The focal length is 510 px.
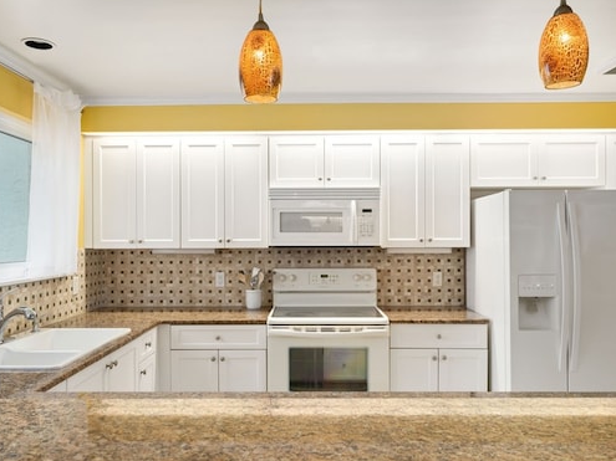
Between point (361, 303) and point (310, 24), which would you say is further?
point (361, 303)

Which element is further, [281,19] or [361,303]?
[361,303]

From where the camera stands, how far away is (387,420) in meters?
0.91

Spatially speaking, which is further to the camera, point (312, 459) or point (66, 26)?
point (66, 26)

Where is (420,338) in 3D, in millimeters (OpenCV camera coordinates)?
(738, 713, 3384)

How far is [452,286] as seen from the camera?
3.94 meters

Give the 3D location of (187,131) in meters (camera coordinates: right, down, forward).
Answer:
(-0.86, -0.71, 3.61)

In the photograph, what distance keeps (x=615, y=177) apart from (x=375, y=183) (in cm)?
168

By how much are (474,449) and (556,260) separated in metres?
2.52

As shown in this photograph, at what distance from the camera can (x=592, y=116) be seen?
11.7 ft

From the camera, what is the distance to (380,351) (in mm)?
3298

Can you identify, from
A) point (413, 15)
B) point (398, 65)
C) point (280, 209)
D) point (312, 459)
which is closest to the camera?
point (312, 459)

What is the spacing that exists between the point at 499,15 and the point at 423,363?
2.14 meters

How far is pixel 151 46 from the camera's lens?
261cm

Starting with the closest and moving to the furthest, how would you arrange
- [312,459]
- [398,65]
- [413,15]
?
[312,459], [413,15], [398,65]

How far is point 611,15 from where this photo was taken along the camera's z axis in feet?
7.53

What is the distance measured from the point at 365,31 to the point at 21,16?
1.57 metres

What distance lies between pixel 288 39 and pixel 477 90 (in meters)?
1.56

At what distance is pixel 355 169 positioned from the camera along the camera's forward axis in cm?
363

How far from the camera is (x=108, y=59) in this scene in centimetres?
280

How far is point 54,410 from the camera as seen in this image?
96 centimetres

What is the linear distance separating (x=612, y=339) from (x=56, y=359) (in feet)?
10.1

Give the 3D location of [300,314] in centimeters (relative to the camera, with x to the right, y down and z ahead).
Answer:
(-5, 58, 350)
